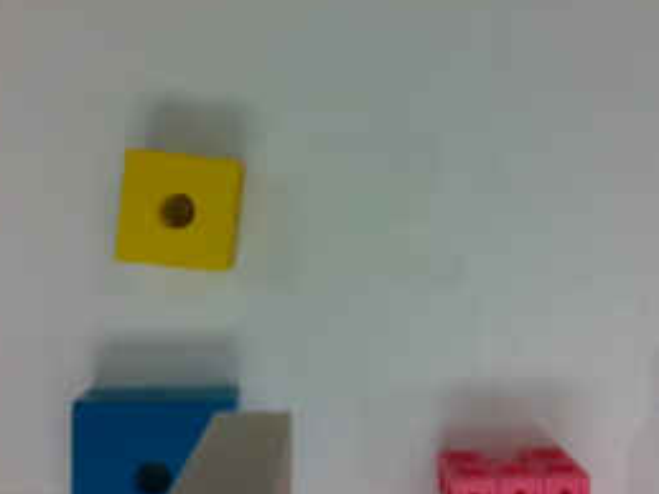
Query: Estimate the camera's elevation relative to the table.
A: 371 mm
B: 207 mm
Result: A
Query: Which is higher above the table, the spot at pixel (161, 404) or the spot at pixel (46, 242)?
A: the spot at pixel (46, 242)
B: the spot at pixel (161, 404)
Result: B
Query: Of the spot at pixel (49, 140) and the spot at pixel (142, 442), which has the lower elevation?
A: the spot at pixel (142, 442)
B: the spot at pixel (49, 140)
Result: B
